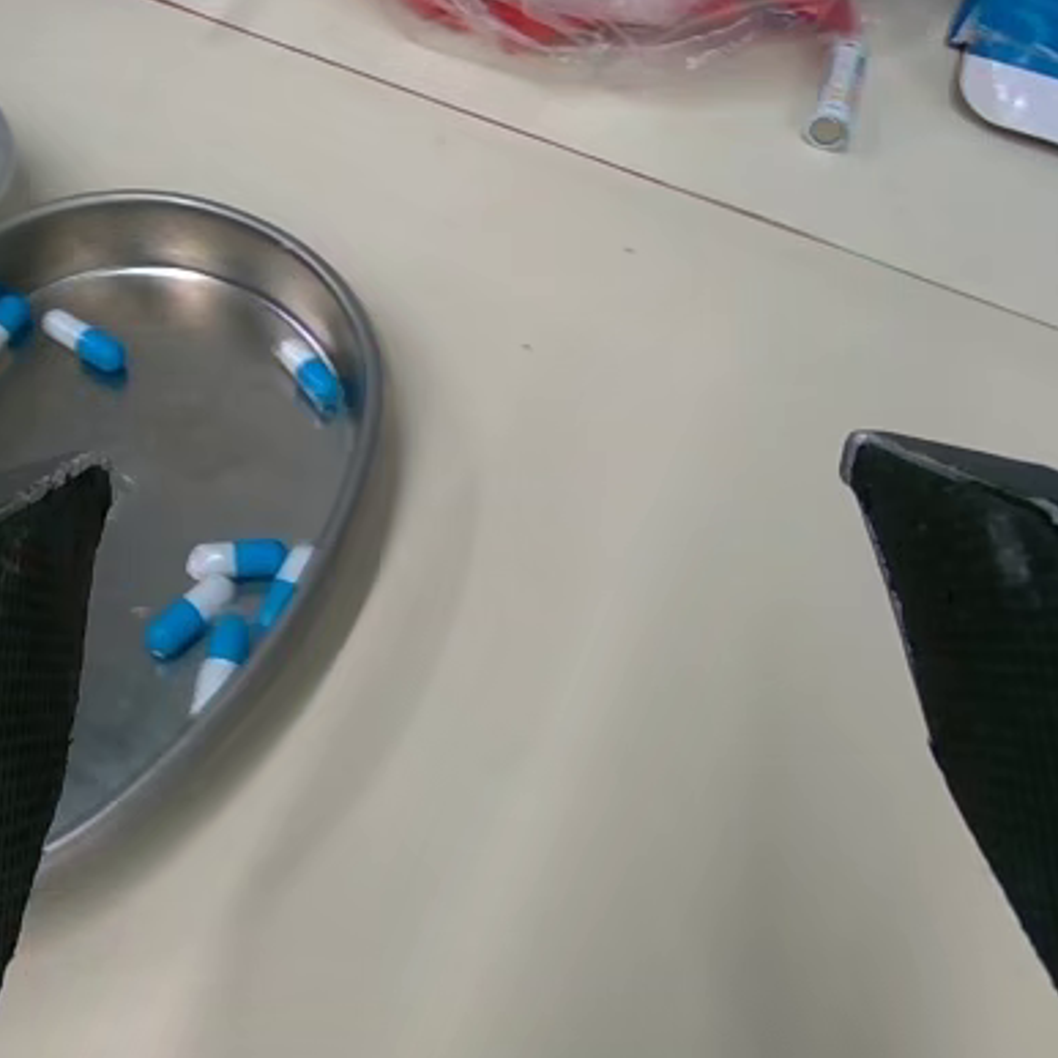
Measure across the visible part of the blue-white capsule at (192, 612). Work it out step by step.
Actual size ~ 2.1 cm
Opposite edges: (151, 654), (226, 578)
Size in the image = sqrt((226 - 151)**2 + (654 - 578)**2) = 107 px
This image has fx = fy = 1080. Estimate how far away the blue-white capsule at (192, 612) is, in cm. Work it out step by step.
Depth = focal length * actual size / size in the image = 1080 * 2.1 / 107 = 21.2 cm
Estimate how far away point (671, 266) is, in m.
0.29
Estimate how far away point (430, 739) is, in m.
0.20
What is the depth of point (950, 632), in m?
0.09
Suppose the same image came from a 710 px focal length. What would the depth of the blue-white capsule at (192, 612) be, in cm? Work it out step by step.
Depth = focal length * actual size / size in the image = 710 * 2.1 / 107 = 13.9 cm
